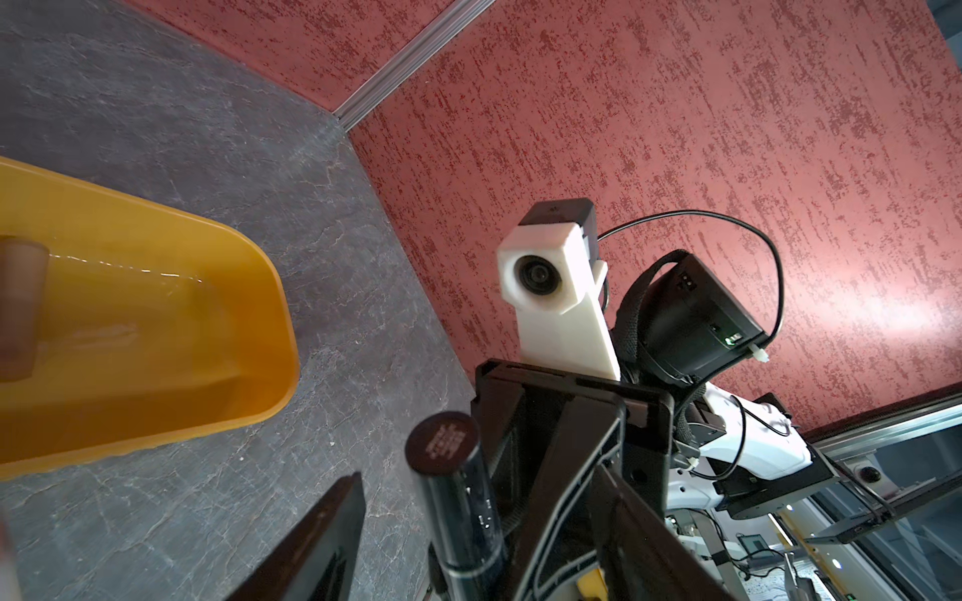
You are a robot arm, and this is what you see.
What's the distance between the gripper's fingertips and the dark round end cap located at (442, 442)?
0.019 m
